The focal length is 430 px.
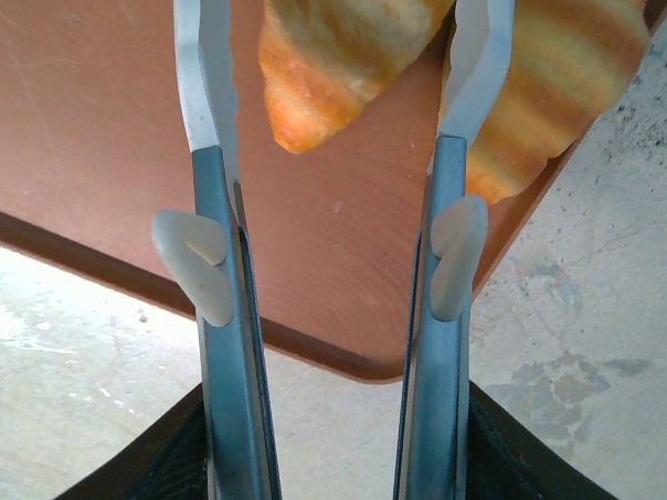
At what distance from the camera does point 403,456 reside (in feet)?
0.233

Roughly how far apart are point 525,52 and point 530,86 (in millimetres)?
12

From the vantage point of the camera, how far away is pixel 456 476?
0.231 feet

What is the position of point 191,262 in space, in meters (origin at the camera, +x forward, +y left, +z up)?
(0.075, 0.025, -0.002)

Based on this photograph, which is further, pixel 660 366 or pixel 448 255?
pixel 660 366

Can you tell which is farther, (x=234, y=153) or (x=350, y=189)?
(x=350, y=189)

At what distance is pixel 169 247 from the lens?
0.244 ft

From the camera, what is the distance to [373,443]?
10.70 inches

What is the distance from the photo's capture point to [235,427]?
71 mm

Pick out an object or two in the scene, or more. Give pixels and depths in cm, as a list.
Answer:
- ridged croissant (339, 53): 15.3 cm

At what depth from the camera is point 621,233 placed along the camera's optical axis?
243mm

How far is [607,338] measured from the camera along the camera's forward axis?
268 millimetres

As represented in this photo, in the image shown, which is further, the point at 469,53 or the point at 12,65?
the point at 12,65

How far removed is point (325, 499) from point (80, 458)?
152 mm

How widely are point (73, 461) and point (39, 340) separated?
0.081 meters

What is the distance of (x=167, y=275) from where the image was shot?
21.4cm

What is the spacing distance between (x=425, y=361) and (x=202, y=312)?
3.9cm

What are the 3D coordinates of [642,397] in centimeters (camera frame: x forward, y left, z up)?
(29.0, -20.7, -9.9)
